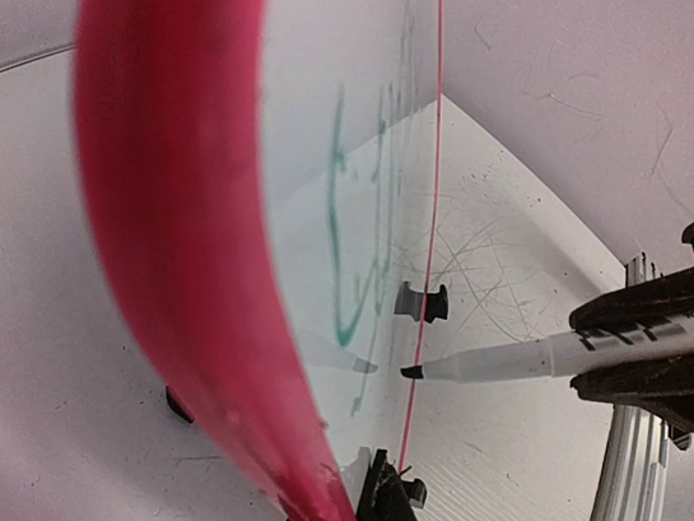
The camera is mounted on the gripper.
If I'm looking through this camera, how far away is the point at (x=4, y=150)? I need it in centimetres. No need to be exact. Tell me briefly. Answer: Along the camera's viewing axis, the point at (x=4, y=150) is 28 centimetres out.
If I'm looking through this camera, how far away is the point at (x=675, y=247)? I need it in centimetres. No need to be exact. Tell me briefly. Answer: Along the camera's viewing axis, the point at (x=675, y=247) is 59 centimetres out.
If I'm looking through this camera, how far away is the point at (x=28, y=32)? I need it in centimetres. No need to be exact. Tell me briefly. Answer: Along the camera's viewing axis, the point at (x=28, y=32) is 34 centimetres out.
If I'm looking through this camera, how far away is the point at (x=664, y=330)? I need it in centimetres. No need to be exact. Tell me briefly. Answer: Along the camera's viewing axis, the point at (x=664, y=330) is 8 centimetres out.
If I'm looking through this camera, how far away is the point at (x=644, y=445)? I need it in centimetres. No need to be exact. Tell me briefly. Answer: Along the camera's viewing axis, the point at (x=644, y=445) is 38 centimetres out.
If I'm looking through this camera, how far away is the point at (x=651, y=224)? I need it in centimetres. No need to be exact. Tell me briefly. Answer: Along the camera's viewing axis, the point at (x=651, y=224) is 59 centimetres out.
